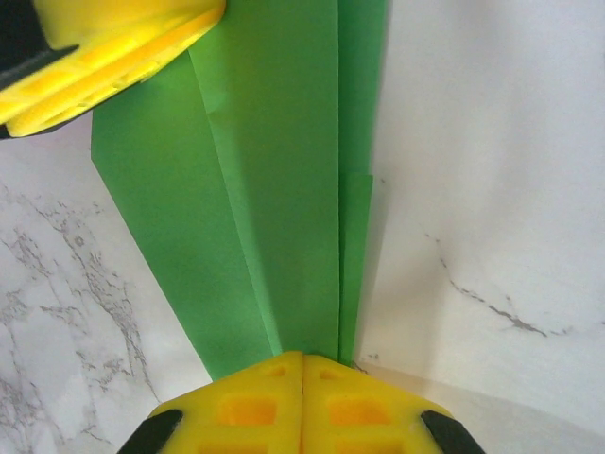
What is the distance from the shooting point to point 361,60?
3.21 inches

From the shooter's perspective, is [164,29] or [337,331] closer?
[164,29]

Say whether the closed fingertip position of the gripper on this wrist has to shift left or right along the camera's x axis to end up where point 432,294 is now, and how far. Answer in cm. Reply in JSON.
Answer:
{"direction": "right", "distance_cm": 2.7}

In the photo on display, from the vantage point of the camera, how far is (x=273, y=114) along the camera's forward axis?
0.095 metres

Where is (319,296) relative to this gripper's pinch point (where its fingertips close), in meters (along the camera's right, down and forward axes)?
(0.004, -0.019, 0.001)

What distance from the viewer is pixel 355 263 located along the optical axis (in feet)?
0.287

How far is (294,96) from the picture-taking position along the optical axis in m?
0.091

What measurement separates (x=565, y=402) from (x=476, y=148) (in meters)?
0.051

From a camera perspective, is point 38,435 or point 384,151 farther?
point 38,435

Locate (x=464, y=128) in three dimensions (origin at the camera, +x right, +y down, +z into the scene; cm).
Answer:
(3.2, -2.0, 7.4)

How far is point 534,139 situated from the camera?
0.068 meters

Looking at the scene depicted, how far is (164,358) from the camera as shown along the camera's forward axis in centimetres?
12.0

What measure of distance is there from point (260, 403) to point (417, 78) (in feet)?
0.239

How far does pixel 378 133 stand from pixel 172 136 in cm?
6.6

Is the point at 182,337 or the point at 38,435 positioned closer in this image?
the point at 182,337

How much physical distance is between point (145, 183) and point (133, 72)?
43 mm

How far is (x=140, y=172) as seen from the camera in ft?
0.399

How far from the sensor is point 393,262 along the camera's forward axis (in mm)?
83

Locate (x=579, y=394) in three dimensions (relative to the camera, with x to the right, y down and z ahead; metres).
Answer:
(0.051, 0.030, 0.068)

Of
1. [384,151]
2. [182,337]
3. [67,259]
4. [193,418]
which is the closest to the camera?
[193,418]

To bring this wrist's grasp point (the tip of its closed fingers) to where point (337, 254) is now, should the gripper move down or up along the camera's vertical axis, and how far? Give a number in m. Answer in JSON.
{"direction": "up", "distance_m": 0.030}

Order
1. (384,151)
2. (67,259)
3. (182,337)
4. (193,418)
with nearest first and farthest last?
(193,418) < (384,151) < (182,337) < (67,259)

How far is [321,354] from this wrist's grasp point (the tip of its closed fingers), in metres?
0.006

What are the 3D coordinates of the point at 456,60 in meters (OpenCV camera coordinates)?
(0.031, -0.034, 0.074)

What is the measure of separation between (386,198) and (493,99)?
0.092ft

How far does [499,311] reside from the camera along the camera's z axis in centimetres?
7.3

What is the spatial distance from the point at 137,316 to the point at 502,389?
10.8cm
